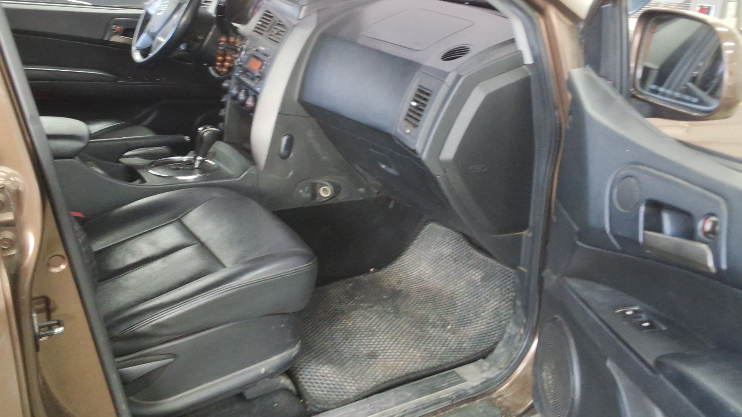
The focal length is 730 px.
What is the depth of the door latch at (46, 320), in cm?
112.0
